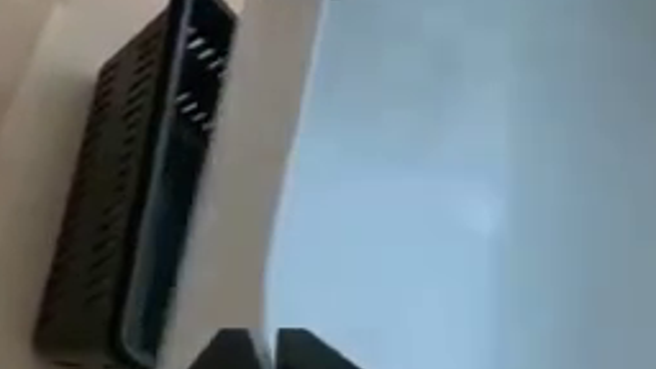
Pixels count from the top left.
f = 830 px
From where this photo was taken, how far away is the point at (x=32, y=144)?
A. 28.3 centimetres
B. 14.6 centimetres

A

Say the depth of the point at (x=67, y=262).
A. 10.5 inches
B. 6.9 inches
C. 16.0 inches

A

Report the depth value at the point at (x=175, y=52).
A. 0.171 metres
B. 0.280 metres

B

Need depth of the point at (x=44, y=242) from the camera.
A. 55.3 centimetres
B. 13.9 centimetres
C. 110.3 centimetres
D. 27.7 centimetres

D

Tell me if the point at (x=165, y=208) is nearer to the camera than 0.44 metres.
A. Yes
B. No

A

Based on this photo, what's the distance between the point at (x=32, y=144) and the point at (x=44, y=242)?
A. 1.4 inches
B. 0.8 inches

A

